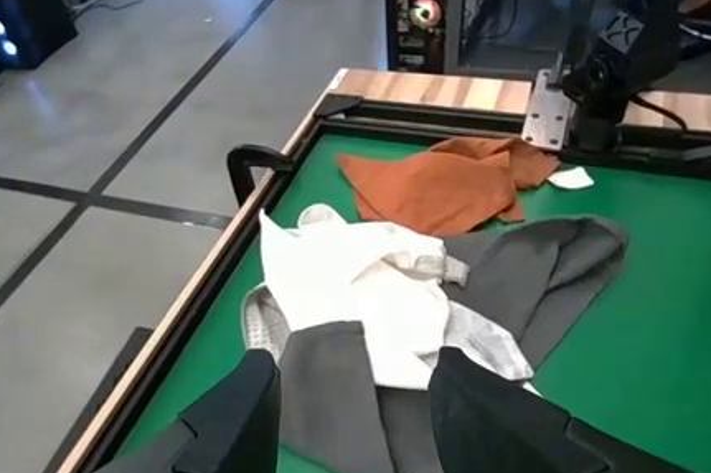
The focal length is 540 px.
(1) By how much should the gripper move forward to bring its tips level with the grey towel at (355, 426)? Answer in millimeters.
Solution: 283
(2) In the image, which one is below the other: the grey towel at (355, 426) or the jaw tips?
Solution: the grey towel at (355, 426)
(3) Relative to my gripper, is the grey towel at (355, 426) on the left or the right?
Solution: right
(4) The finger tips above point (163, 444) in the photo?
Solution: yes
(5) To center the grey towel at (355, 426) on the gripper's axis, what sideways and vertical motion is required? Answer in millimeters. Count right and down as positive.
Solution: (32, 209)
